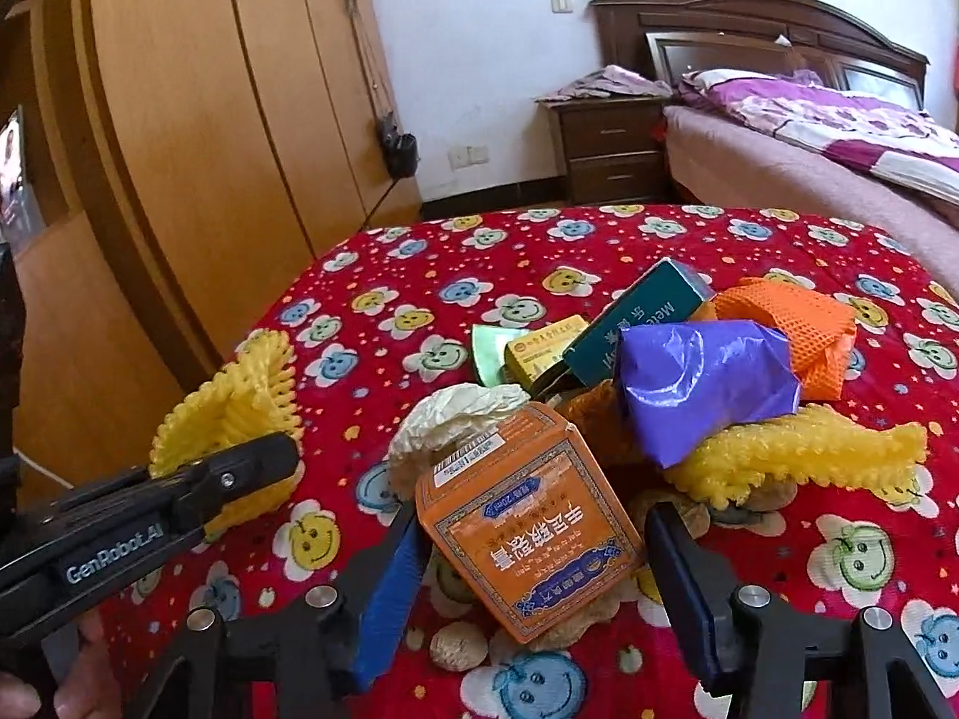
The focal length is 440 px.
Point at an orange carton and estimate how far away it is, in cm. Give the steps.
Position in the image: (522, 511)
Endpoints: (457, 570), (602, 473)
Size in the image = √((602 − 457)² + (570 − 473)²) = 174 px
True size ≈ 4.2 cm
Depth = focal length × true size / size in the image = 440 × 4.2 / 174 = 10.6 cm
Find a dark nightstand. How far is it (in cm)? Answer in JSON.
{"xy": [609, 156], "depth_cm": 149.8}
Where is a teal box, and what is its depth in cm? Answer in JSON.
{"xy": [668, 292], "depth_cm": 12.6}
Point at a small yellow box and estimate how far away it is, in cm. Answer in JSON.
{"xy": [534, 353], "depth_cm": 19.7}
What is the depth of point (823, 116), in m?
1.080
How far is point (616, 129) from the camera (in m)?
1.429
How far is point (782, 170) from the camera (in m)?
0.835
